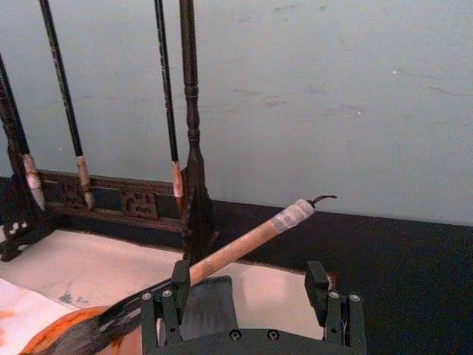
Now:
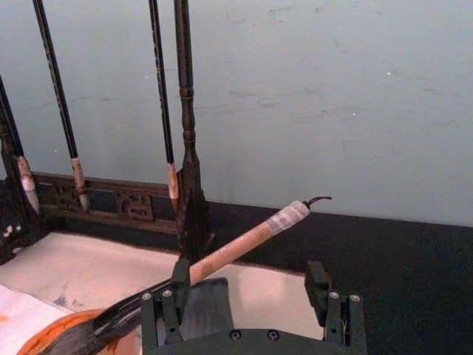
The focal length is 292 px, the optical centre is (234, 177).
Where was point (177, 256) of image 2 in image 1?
[181, 254]
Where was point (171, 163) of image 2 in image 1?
[176, 161]
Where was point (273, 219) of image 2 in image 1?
[277, 217]
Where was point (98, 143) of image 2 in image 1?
[103, 142]
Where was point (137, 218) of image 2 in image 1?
[141, 216]
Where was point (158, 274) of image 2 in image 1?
[163, 271]
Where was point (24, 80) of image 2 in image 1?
[30, 79]
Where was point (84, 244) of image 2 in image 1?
[89, 242]
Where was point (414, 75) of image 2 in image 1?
[421, 74]
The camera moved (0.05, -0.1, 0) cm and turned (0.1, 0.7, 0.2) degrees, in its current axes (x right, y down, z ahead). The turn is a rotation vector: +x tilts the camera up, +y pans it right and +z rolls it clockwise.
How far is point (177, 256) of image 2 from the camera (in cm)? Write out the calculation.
Match in image 1: (181, 254)
Lens distortion: small
Corrected for the turn = (181, 254) rotated by (-0.1, -0.7, -0.2) degrees = (178, 255)
Parallax in x = 178 - 177 = 1 px, too small to triangulate
Depth ≈ 36.9 cm
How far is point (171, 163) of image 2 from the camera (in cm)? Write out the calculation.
Match in image 1: (176, 161)
Lens distortion: small
Corrected for the turn = (176, 161) rotated by (-0.1, -0.7, -0.2) degrees = (172, 162)
Parallax in x = 172 - 171 = 1 px, too small to triangulate
Depth ≈ 28.8 cm
